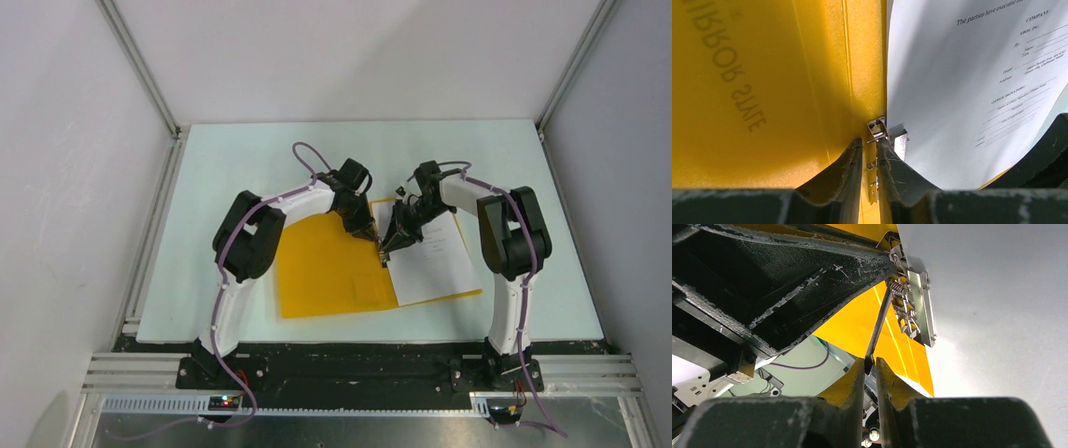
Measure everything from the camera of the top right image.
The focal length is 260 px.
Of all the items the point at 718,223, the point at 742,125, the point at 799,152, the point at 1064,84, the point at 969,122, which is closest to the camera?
the point at 718,223

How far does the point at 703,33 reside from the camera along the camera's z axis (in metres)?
0.068

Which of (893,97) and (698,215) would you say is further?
(893,97)

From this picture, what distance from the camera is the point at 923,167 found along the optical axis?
206 mm

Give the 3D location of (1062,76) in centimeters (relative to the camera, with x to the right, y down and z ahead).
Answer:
(17.7, -3.3, 23.8)

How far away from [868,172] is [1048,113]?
23.3 cm

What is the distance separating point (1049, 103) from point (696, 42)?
307 mm

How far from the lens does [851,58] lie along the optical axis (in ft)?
0.338

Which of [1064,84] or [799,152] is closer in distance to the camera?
[799,152]

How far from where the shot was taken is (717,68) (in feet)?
0.246

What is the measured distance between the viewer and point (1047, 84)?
9.04 inches

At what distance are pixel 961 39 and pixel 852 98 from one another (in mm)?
61

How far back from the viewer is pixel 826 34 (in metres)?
0.090

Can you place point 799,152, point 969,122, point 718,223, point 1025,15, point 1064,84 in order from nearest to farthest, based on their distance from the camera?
1. point 718,223
2. point 799,152
3. point 1025,15
4. point 969,122
5. point 1064,84

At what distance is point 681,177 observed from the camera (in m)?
0.090

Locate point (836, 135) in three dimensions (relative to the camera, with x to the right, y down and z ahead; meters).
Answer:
(-0.016, 0.011, 0.127)

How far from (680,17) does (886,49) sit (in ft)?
0.230

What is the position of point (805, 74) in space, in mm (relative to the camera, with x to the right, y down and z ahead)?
(-23, -14, 94)

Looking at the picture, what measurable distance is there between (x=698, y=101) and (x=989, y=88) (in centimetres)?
16.6

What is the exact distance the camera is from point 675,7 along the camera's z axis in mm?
61

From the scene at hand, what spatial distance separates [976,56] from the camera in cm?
14.3

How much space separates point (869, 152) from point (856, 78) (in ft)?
0.190

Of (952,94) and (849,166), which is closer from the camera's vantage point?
(849,166)
